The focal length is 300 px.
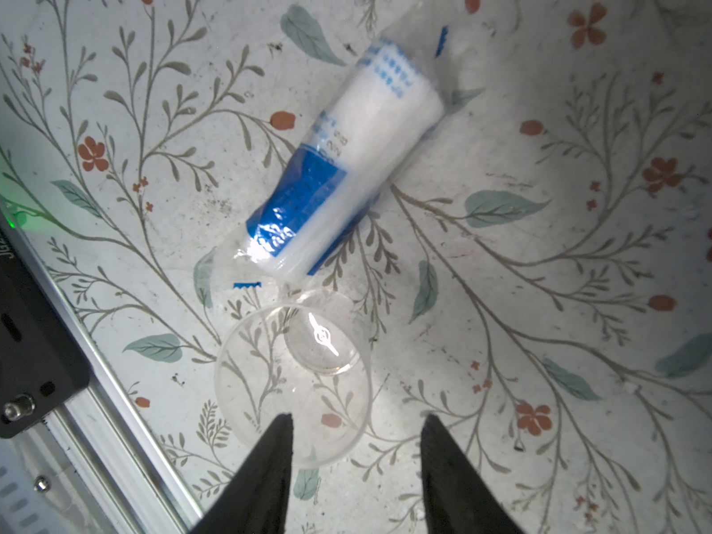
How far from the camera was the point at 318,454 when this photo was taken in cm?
15.3

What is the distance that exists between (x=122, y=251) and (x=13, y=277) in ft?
0.196

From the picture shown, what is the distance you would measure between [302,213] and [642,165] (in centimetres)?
12.8

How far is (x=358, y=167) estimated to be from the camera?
100 millimetres

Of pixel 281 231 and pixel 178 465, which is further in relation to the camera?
pixel 178 465

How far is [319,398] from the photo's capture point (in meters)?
0.148

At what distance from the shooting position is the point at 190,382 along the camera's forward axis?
0.157m

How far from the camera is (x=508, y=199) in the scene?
0.120 meters

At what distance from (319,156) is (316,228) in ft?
0.074

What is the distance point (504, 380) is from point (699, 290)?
0.261 ft

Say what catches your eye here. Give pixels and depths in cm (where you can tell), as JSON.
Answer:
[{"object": "small clear beaker", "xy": [291, 370]}, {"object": "blue-and-white packet", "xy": [338, 166], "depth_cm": 9.9}, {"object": "mat", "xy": [546, 324], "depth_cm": 12.6}]

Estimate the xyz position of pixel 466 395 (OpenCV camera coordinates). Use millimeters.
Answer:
(50, 54, 136)

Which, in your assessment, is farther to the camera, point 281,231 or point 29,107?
point 29,107

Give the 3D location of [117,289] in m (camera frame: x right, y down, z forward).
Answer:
(-0.122, 0.011, 0.154)

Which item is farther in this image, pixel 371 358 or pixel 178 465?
pixel 178 465

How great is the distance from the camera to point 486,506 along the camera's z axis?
61 millimetres

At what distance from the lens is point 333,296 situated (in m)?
0.138

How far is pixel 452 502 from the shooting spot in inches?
2.62
